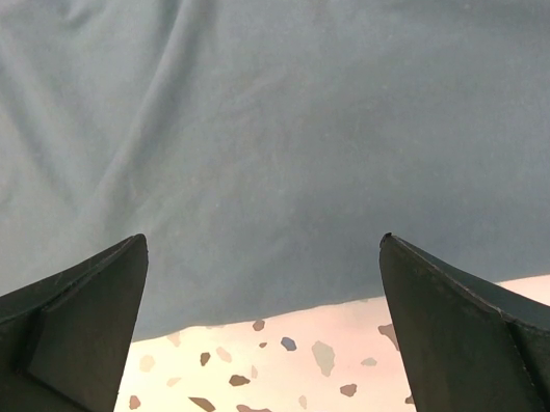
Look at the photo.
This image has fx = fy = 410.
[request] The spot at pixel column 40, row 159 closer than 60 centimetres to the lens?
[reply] yes
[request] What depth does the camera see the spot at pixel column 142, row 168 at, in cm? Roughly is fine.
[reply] 25 centimetres
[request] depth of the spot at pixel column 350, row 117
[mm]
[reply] 217 millimetres
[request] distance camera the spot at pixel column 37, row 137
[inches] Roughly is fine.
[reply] 10 inches
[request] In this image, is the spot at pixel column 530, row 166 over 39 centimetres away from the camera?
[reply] no
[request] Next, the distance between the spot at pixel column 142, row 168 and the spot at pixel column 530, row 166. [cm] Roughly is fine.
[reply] 21 centimetres
